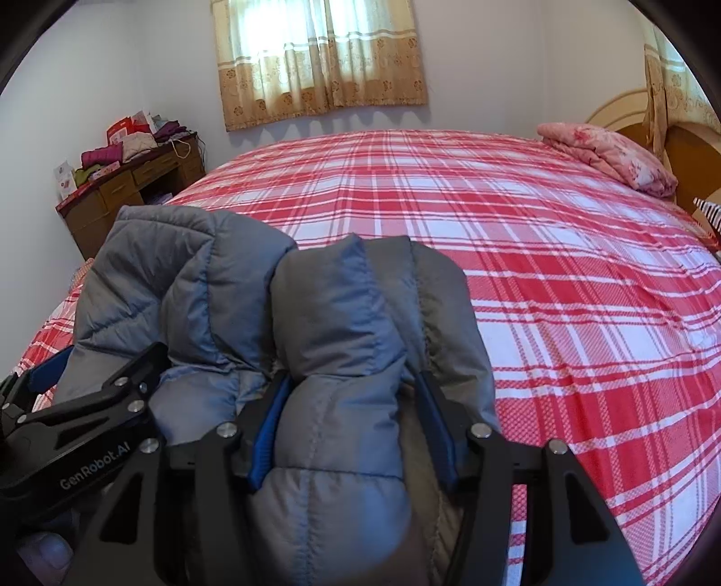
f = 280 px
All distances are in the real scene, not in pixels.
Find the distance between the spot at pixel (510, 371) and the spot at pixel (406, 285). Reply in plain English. 11.4 cm or so.
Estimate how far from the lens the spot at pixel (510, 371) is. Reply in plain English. 16.0 cm or so.
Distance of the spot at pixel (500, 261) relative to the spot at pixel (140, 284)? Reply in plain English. 29.9 cm
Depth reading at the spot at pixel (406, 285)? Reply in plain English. About 10.6 cm.
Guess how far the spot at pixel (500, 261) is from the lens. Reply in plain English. 25.3 cm.
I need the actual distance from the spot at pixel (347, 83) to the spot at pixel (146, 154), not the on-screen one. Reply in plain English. I'd say 154.2 cm.
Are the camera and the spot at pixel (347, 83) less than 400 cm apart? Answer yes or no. yes
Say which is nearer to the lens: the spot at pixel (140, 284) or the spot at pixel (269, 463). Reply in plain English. That's the spot at pixel (269, 463).
